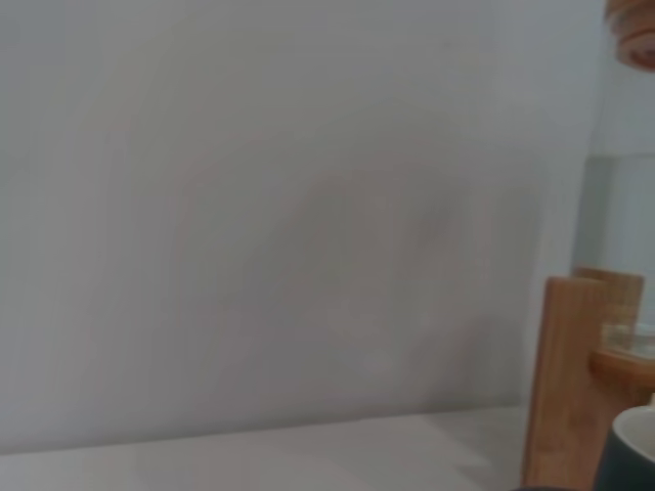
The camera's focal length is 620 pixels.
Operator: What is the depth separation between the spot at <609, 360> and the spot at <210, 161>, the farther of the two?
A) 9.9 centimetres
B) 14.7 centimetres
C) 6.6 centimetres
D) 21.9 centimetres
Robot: C
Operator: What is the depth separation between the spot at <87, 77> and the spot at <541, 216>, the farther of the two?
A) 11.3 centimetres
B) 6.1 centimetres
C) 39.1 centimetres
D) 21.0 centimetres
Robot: D
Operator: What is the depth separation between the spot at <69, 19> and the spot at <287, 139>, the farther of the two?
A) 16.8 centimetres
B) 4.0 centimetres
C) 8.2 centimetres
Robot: C
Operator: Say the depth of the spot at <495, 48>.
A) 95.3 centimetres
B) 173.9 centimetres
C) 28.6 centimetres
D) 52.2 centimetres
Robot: D
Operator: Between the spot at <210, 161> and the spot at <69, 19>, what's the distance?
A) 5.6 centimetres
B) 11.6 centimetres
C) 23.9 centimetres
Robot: B
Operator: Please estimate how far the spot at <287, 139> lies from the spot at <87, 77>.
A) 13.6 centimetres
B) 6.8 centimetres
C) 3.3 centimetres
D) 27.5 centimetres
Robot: A
